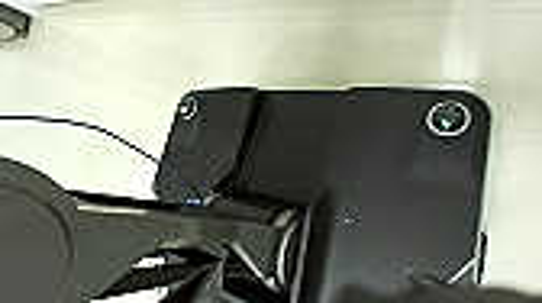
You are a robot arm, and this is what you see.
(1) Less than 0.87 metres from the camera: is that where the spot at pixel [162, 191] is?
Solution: Yes.
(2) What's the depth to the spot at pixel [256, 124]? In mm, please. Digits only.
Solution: 643
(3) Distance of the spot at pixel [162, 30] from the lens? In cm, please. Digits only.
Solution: 127.2
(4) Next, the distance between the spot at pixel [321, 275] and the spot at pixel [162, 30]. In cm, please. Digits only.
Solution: 122.2
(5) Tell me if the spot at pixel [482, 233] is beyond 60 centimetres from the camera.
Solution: No.
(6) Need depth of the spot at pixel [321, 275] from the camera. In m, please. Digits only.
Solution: 0.452
